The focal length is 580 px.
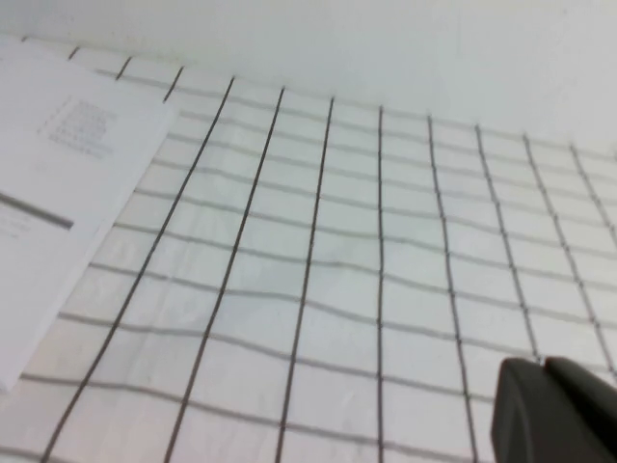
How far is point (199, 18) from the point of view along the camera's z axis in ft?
1.796

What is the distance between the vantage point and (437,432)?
315 mm

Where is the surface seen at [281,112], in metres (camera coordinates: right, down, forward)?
(-0.023, -0.123, 0.548)

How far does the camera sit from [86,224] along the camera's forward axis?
0.363m

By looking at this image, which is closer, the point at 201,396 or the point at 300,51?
the point at 201,396

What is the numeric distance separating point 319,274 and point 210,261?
7.2 centimetres

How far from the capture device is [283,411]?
0.989 ft

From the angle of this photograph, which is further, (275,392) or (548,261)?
(548,261)

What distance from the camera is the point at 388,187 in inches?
19.19

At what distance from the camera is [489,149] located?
0.577m

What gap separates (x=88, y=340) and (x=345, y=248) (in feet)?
0.603

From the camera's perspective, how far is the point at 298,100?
0.570 m

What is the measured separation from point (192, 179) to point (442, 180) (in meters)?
0.218

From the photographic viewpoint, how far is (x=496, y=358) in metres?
0.366

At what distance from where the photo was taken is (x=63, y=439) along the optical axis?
0.264m

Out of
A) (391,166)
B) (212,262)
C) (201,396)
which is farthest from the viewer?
(391,166)

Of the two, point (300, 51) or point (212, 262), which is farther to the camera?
point (300, 51)

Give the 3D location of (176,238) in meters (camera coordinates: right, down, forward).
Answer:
(-0.085, -0.004, 0.383)

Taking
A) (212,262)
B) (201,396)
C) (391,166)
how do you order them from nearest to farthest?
(201,396) → (212,262) → (391,166)

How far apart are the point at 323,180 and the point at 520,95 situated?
0.250 m

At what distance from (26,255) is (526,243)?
1.179 ft

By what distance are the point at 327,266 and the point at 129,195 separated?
144 mm

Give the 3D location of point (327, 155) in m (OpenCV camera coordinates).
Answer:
(0.018, -0.076, 0.505)
